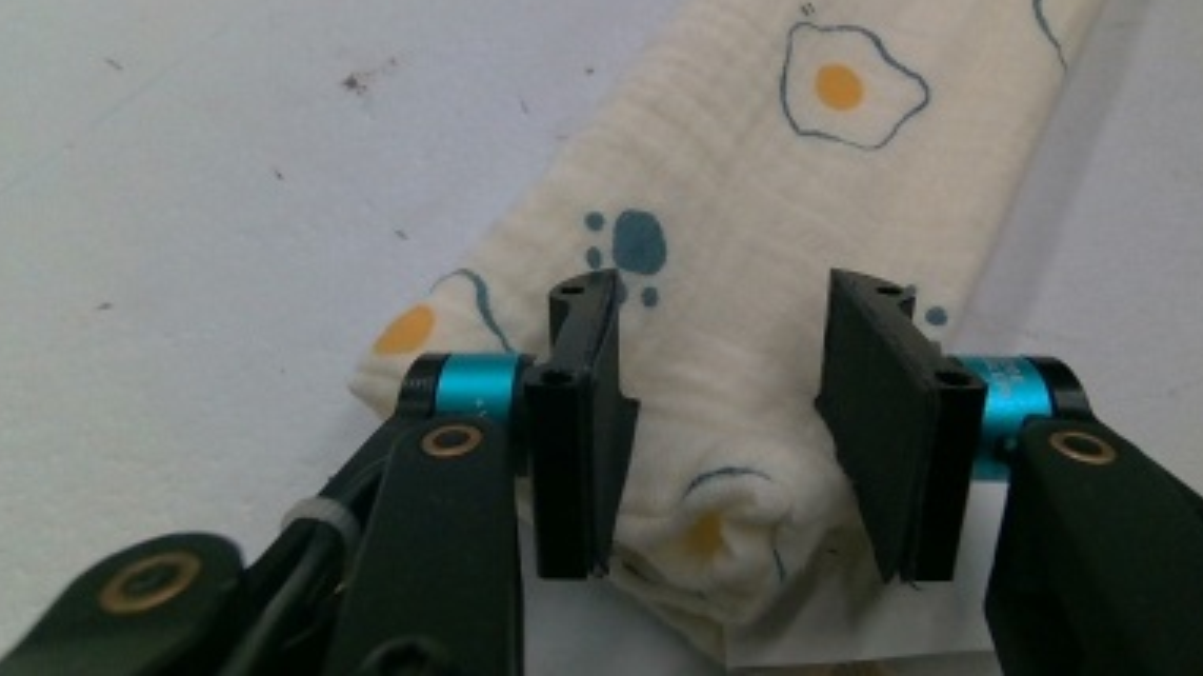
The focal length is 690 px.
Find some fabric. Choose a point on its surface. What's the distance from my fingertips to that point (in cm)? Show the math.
Where the fingertips would meet: at (719, 335), depth ≈ 11.2 cm
Fabric: at (806, 140), depth ≈ 13.0 cm
Forward = object depth - fingertip depth = 13.0 - 11.2 = 1.8 cm
Right of the fingertips ≈ 1.8 cm
Down from the fingertips ≈ -3.6 cm
Straight-line distance = √(forward² + right² + down²) = √(1.8² + 1.8² + (-3.6)²) = 4.4 cm
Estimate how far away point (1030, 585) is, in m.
0.07
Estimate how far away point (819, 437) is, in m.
0.09
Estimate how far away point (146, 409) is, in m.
0.12
